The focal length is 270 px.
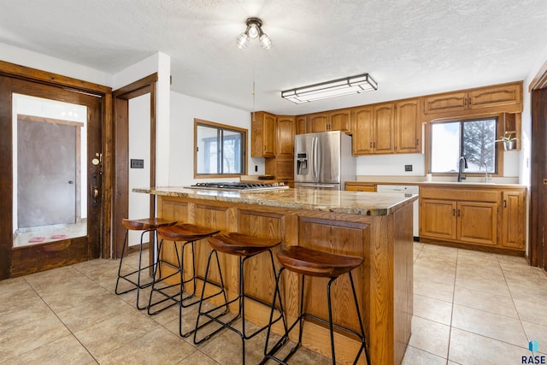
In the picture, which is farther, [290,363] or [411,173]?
[411,173]

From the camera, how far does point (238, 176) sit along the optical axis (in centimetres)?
511

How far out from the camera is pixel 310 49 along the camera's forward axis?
2.61 m

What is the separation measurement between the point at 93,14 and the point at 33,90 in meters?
1.36

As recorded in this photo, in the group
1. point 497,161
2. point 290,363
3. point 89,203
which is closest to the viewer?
point 290,363

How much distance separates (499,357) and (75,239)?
12.9 feet

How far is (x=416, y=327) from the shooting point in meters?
1.85

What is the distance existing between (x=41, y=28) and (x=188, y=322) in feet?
8.88

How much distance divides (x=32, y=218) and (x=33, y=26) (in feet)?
6.21

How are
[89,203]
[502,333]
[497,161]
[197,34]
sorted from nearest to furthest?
[502,333], [197,34], [89,203], [497,161]

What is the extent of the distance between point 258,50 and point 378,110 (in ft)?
8.71

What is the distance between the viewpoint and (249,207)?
1.88m

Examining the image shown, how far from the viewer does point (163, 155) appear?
9.09ft

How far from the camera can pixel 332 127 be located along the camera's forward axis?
4.96 m

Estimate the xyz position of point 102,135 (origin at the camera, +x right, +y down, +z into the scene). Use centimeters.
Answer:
(-207, -57, 323)

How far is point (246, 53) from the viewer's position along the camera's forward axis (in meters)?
2.73

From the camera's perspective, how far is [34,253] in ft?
9.17

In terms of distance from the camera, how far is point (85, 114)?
3.16 meters

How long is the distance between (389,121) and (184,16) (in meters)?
3.51

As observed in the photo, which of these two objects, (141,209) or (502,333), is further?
(141,209)

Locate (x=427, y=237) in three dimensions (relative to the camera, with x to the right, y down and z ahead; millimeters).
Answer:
(2273, 806, 3934)

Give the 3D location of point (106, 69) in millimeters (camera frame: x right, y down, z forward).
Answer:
(-1966, -1328, 3143)

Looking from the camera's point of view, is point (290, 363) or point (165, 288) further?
point (165, 288)
